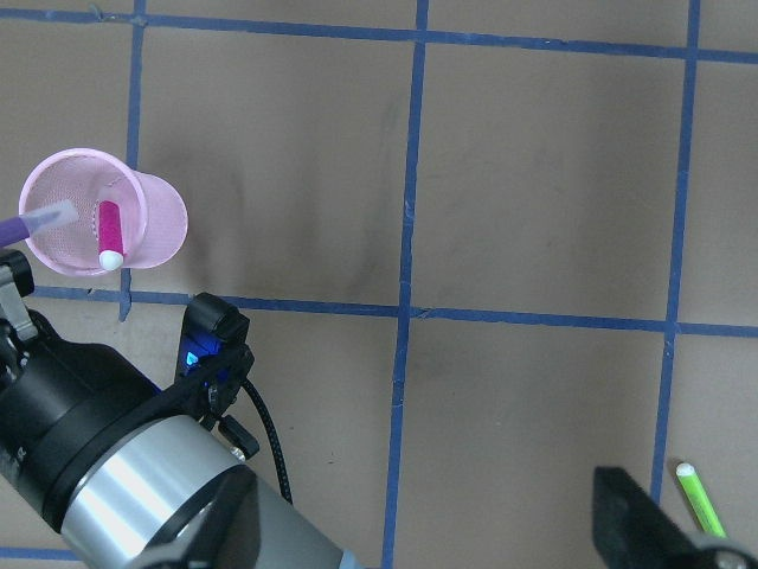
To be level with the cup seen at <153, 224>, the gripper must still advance 0.252 m.
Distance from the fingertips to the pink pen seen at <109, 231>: 0.329 m.
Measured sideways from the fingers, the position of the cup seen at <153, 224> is 0.179 m left.
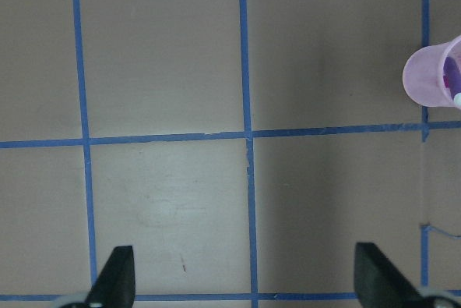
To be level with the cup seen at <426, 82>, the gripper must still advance 0.283 m.
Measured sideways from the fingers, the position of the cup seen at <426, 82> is 0.239 m right.
